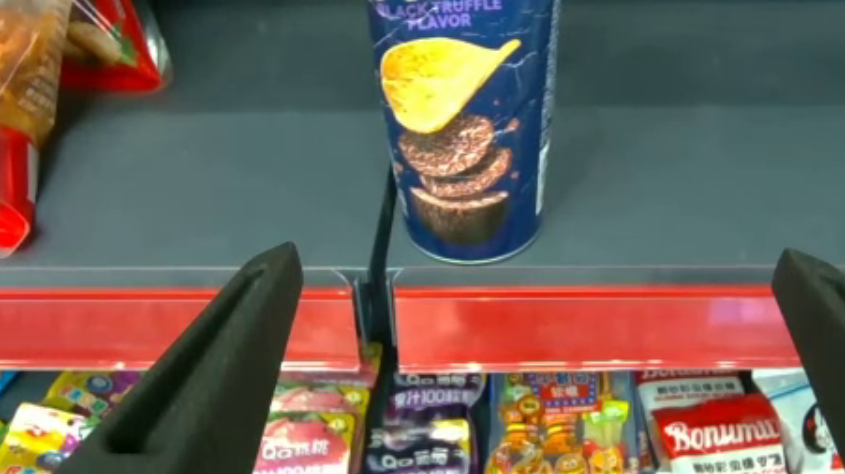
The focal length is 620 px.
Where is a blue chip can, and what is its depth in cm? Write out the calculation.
Location: (458, 100)
Edge pixels: (385, 104), (551, 104)
Apparent size = 551 - 385 = 166 px
True size ≈ 6.4 cm
Depth = focal length * true size / apparent size = 620 * 6.4 / 166 = 23.9 cm
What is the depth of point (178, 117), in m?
0.372
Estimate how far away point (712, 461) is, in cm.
61.6
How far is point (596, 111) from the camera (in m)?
0.370
